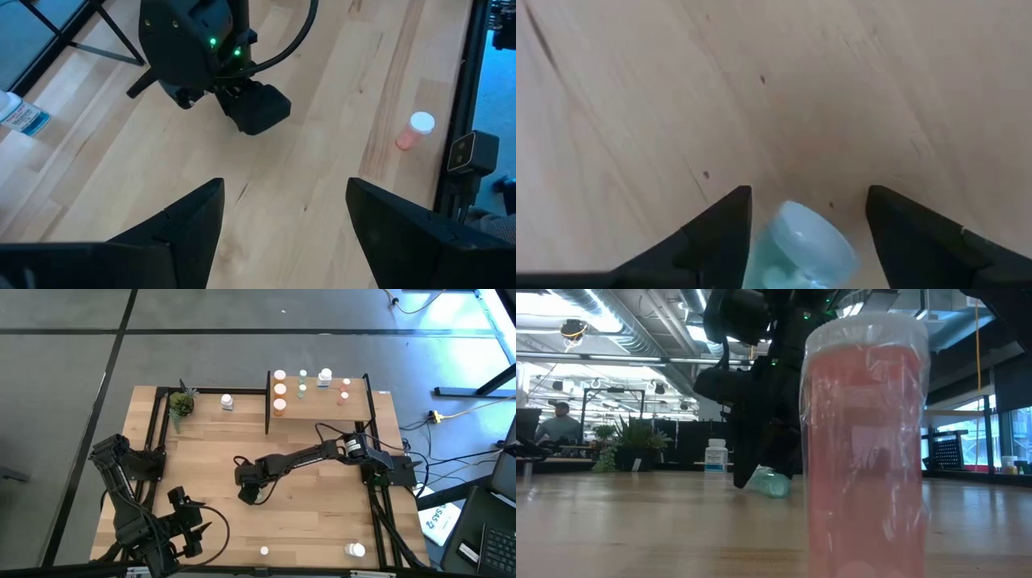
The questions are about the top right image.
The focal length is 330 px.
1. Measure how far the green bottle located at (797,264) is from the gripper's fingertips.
2.3 centimetres from the fingertips.
